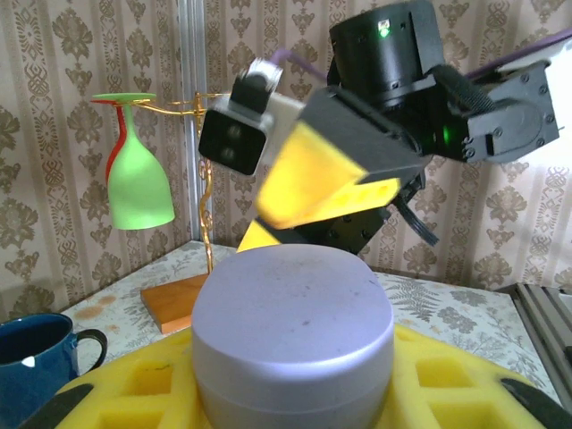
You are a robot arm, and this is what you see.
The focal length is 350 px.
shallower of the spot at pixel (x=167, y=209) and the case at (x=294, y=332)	case at (x=294, y=332)
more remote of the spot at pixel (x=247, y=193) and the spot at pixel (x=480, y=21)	spot at pixel (x=247, y=193)
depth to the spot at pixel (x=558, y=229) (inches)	25.3
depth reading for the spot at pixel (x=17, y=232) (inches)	19.7
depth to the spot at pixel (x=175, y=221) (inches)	33.1
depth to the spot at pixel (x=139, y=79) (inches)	26.8
